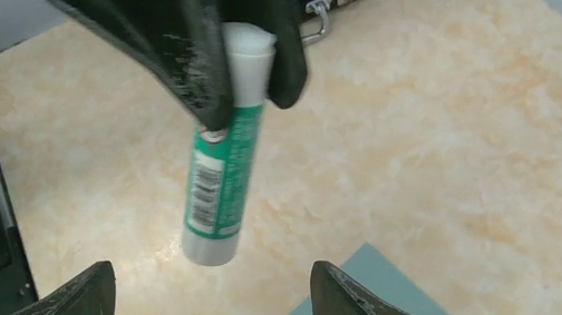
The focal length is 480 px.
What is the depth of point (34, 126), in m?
0.641
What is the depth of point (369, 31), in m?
0.618
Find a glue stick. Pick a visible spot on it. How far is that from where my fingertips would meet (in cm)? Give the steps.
Where the fingertips would meet: at (213, 271), depth ≈ 14.9 cm
Glue stick: at (224, 148), depth ≈ 13.5 cm
Ahead = object depth − fingertip depth = 13.5 − 14.9 = -1.4 cm
Right of the fingertips ≈ 0.3 cm
Down from the fingertips ≈ -3.6 cm
Distance = √(ahead² + right² + down²) = √((-1.4)² + 0.3² + (-3.6)²) = 3.9 cm
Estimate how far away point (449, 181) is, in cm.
51.3
